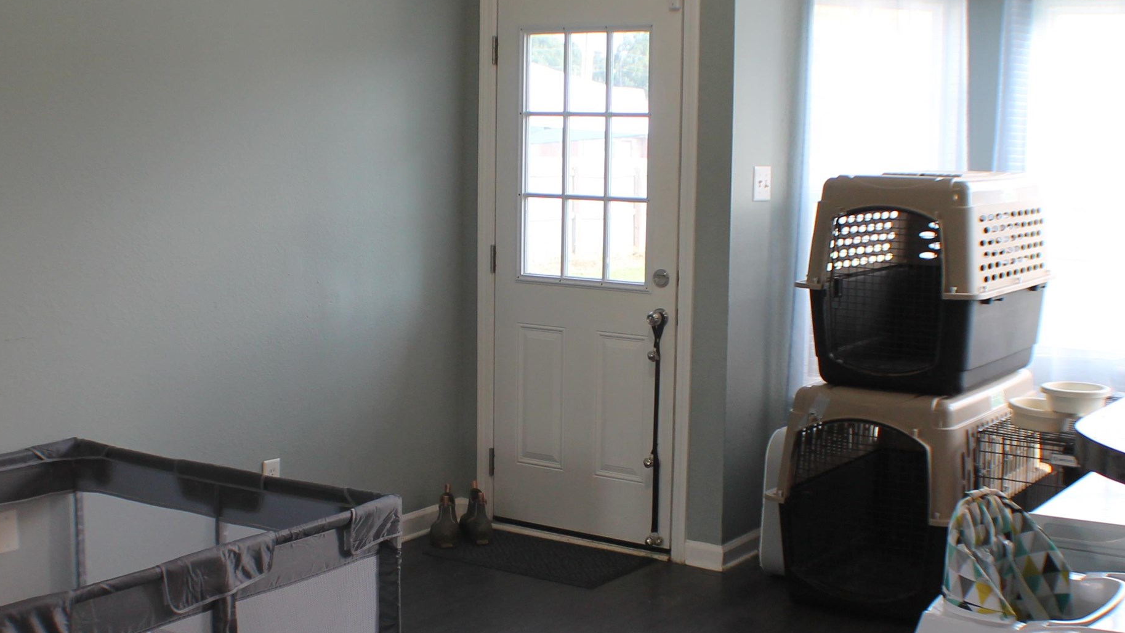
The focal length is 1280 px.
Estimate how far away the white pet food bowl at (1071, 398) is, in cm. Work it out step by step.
Endpoints: (1039, 387), (1111, 393)
Actual size ≈ 21.3 cm
Apparent size = sqrt((1111 - 1039)^2 + (393 - 387)^2) = 72 px
Depth = focal length * actual size / apparent size = 1280 * 21.3 / 72 = 378.7 cm
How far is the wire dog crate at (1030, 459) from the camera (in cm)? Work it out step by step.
Endpoints: (966, 470), (1082, 471)
Actual size ≈ 34.5 cm
Apparent size = sqrt((1082 - 966)^2 + (471 - 470)^2) = 116 px
Depth = focal length * actual size / apparent size = 1280 * 34.5 / 116 = 380.7 cm
